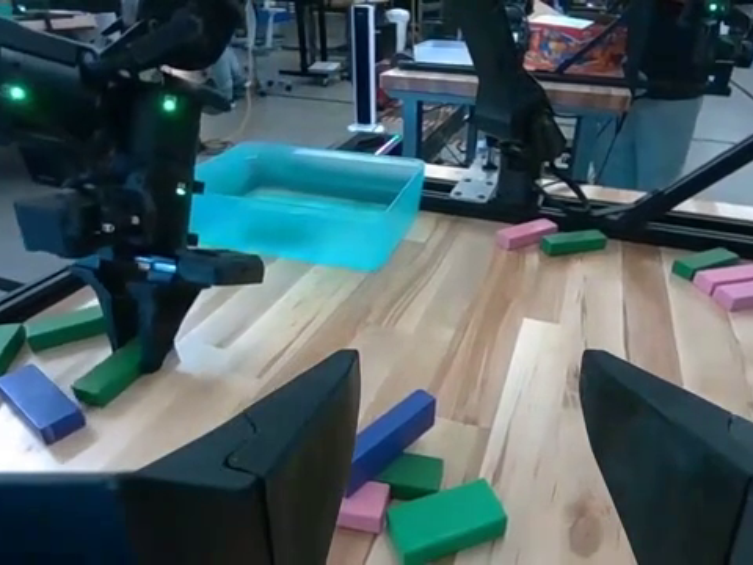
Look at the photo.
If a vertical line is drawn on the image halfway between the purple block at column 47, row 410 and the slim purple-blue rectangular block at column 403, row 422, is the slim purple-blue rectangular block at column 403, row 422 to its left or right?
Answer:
right
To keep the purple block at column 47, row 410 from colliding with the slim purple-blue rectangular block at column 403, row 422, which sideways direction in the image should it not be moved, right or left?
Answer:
right
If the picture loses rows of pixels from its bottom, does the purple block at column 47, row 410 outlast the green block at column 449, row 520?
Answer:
yes
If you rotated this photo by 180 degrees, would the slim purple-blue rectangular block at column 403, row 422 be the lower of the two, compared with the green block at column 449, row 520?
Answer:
yes
